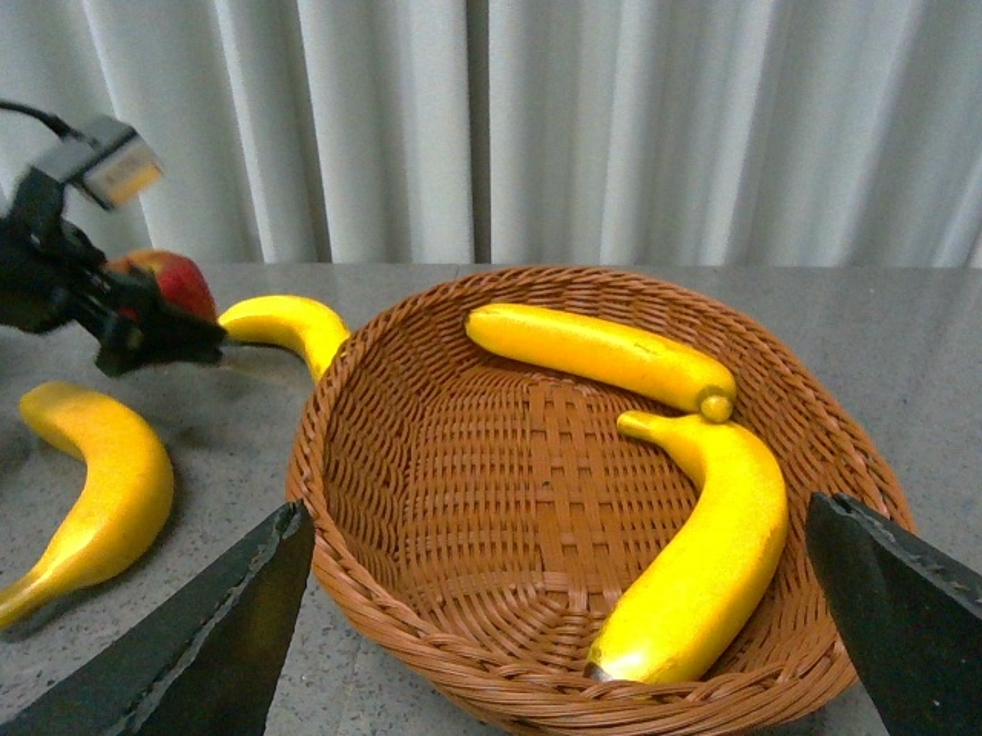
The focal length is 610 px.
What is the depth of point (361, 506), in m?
0.283
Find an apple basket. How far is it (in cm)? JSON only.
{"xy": [488, 514], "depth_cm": 30.7}
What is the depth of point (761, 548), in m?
0.240
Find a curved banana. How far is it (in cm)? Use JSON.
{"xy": [632, 359], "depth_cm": 37.3}
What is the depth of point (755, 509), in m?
0.256
